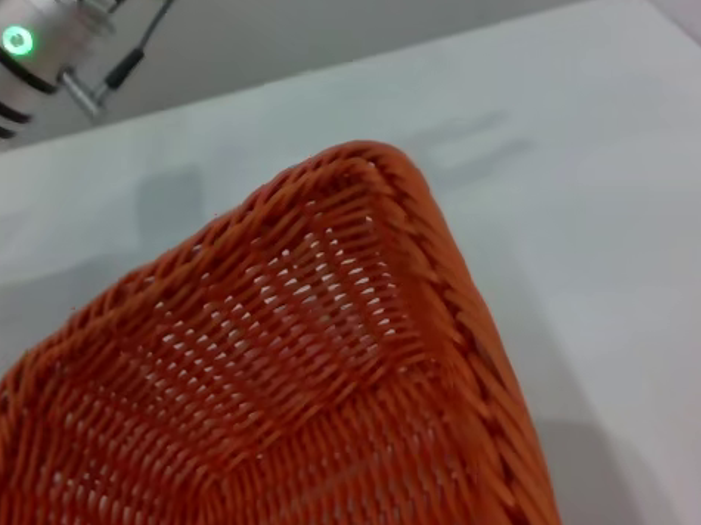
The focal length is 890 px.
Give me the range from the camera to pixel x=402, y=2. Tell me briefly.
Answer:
The camera sees pixel x=402, y=2 at a depth of 88.4 cm.
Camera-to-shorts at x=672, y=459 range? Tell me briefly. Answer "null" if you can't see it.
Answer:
null
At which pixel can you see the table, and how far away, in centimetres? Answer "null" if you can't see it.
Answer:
x=608, y=180, 56.9 cm
